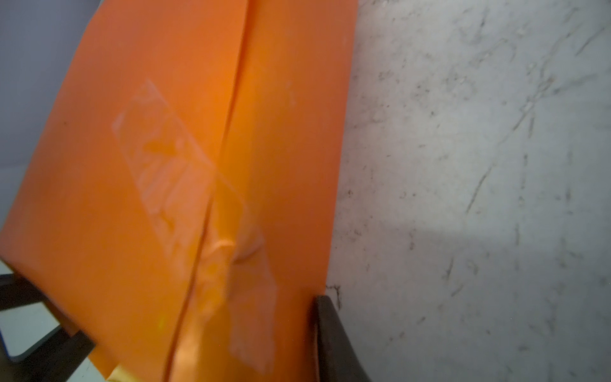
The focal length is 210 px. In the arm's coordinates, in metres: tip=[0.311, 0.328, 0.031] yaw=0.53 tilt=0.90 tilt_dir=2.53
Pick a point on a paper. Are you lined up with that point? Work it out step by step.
Paper: pixel (132, 198)
Going straight down, the gripper lands at: (315, 304)
Offset right in the image ≈ -0.035 m
Offset up in the image ≈ 0.037 m
Image right, in the arm's axes = (cos(yaw), sin(yaw)) = (cos(0.53), sin(0.53)) = (0.863, 0.506)
Image up, in the arm's axes = (-sin(yaw), cos(yaw)) = (-0.506, 0.863)
Move = offset right · image right + offset up · image up = -0.035 · (0.863, 0.506) + 0.037 · (-0.506, 0.863) = (-0.049, 0.014) m
Target = tip + move = (0.311, 0.328) + (-0.049, 0.014) = (0.262, 0.342) m
Length of the move = √((-0.049)² + 0.014²) = 0.051 m
Lined up (within 0.02 m)? 0.051 ≥ 0.02, so no
